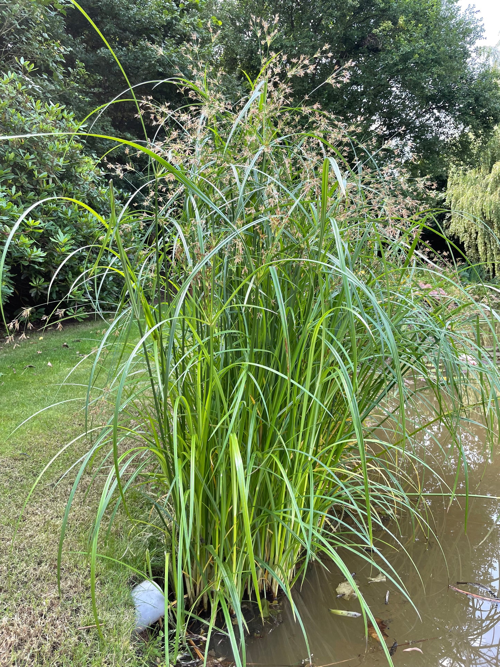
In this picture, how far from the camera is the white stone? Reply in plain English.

Around 119.2 cm.

